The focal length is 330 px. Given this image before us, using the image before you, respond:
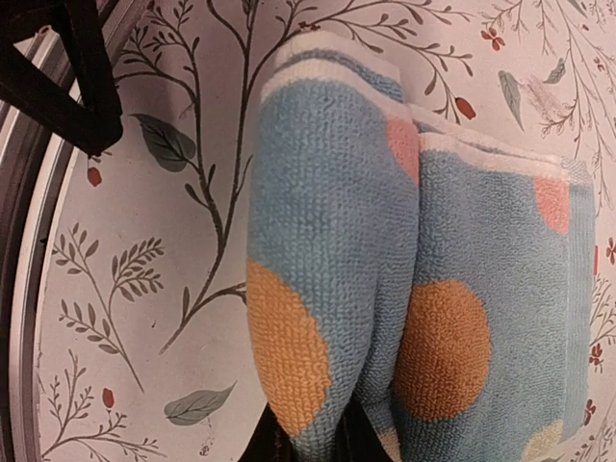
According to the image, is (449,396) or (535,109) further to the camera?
(535,109)

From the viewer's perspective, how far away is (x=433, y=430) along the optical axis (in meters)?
0.087

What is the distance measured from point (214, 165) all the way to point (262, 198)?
0.158 ft

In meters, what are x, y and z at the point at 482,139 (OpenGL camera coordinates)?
(0.073, 0.038, -0.122)

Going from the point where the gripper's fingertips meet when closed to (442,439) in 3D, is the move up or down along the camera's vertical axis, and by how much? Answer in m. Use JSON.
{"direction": "down", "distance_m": 0.017}

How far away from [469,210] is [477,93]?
6.3 cm

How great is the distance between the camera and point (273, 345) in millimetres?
69

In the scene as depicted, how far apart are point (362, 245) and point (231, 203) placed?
57 millimetres

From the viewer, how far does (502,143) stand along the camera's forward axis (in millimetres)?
125

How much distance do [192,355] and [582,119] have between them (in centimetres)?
22.5

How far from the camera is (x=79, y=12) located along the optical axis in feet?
0.246

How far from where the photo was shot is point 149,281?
107mm

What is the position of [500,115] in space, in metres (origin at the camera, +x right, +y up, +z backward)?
(0.088, 0.052, -0.127)

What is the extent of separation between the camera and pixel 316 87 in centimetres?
7.0

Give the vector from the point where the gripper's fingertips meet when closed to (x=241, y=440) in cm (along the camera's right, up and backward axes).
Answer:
(-2.7, -2.7, -1.1)

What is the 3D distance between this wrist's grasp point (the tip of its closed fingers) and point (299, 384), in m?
0.033

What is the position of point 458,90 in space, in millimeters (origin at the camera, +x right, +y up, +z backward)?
(66, 61, -126)

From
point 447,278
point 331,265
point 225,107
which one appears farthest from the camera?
point 225,107

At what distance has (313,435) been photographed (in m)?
0.063

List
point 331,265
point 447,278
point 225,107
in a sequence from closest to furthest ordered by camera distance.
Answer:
point 331,265 < point 447,278 < point 225,107

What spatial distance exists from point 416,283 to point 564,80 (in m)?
0.159

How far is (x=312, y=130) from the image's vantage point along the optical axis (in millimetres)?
70

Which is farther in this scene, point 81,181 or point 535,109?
point 535,109

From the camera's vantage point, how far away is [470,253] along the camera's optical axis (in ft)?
0.332

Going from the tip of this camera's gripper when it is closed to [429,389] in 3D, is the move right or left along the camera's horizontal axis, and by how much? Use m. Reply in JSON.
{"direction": "right", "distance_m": 0.036}

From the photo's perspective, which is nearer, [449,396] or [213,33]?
[449,396]
